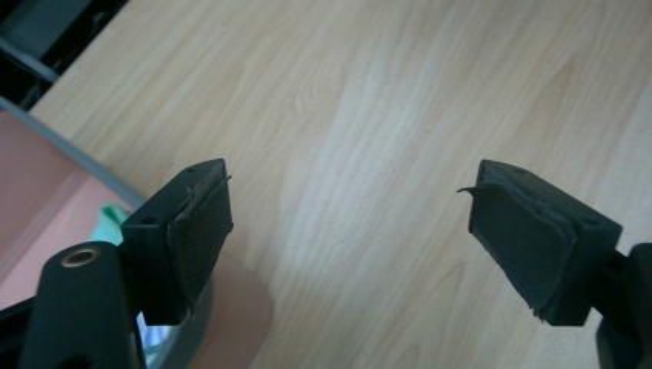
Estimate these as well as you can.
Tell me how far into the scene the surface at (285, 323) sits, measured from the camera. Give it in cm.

19.7 cm

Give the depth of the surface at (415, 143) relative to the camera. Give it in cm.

21.7 cm

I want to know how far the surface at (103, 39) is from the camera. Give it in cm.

40.0 cm

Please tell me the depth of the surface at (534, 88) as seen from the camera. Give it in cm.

20.7 cm

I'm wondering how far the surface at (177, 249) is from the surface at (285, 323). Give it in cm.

14.1 cm

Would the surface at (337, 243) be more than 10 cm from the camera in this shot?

yep

